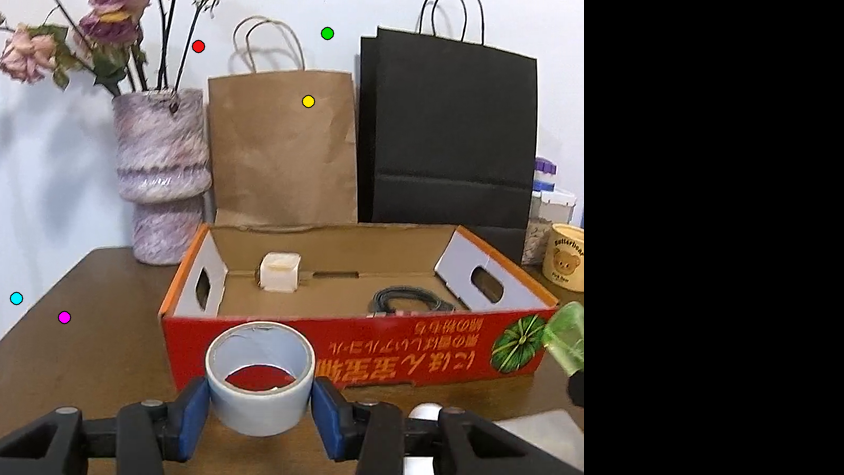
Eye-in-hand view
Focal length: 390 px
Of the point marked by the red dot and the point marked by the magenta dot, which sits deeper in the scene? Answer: the point marked by the red dot
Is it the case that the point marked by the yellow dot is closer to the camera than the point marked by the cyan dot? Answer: yes
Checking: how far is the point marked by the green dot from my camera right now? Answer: 54.5 cm
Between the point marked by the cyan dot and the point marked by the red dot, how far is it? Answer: 60.0 cm
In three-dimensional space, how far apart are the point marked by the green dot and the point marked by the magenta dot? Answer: 53.3 cm
